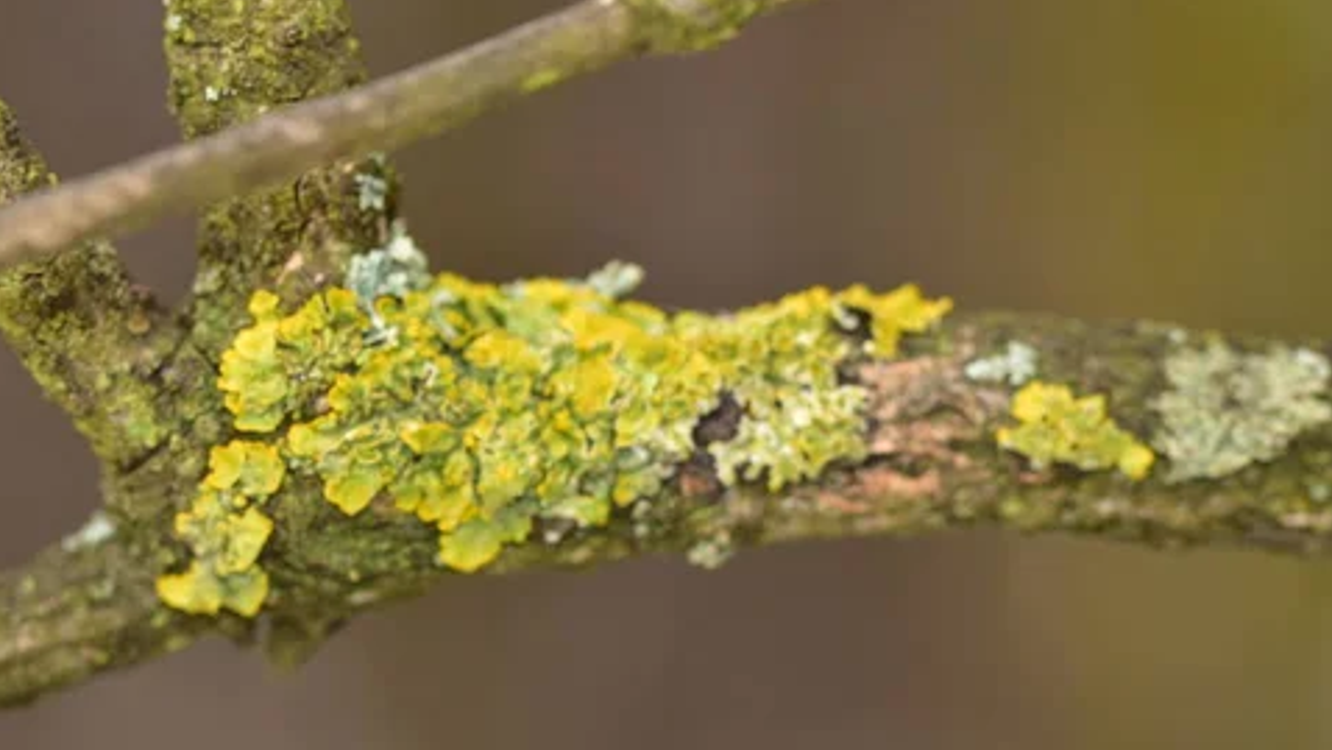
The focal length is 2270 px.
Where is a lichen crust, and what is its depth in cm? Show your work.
Pixel: (516, 411)
Edge pixels: (210, 461), (946, 310)
Apparent size = √((946 - 210)² + (461 - 310)²) = 751 px
Real size ≈ 6.0 cm
Depth = focal length × real size / apparent size = 2270 × 6.0 / 751 = 18.1 cm
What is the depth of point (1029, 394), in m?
0.184
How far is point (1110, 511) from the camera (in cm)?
18.8
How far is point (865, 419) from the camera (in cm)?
18.4
